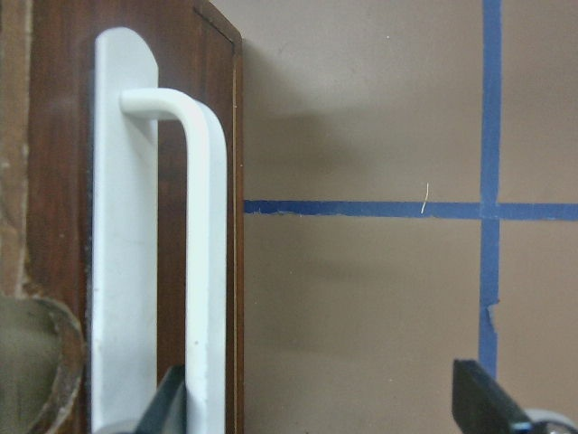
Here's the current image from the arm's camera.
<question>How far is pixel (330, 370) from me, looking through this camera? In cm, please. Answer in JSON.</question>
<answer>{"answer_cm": 27.7}</answer>
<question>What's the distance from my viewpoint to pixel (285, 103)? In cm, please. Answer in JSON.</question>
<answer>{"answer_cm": 29.2}</answer>
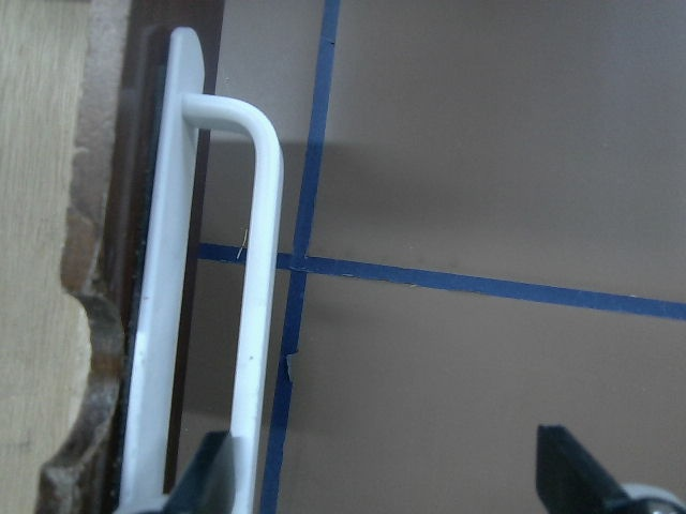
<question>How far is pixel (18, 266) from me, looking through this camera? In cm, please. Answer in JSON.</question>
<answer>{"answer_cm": 18.2}</answer>
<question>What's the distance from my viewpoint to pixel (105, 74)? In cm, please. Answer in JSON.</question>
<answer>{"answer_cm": 12.1}</answer>
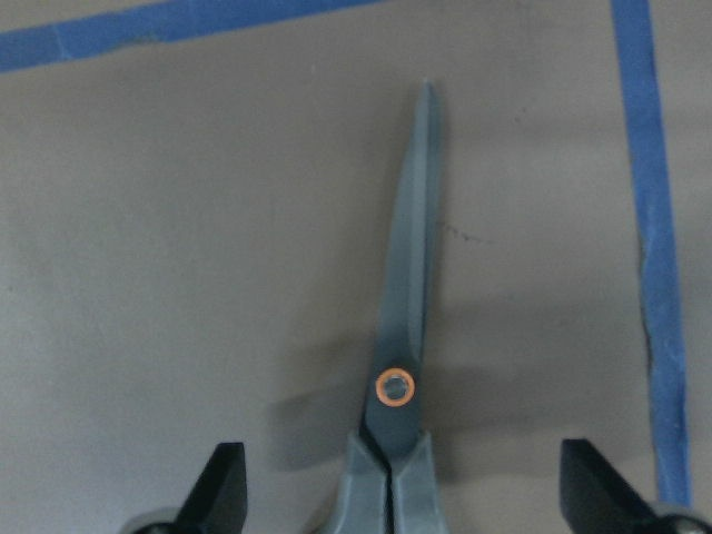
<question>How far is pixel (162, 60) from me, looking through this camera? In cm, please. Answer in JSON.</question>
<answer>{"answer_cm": 13.8}</answer>
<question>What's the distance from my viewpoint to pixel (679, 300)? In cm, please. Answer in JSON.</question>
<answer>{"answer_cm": 14.8}</answer>
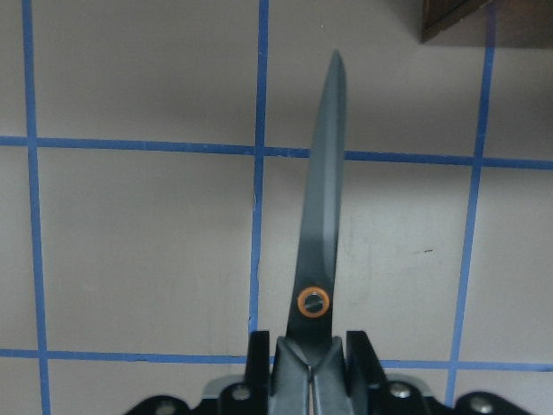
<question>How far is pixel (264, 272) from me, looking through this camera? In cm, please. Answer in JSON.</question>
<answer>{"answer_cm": 47.1}</answer>
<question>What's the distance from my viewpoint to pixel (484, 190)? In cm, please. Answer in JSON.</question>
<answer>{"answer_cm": 46.2}</answer>
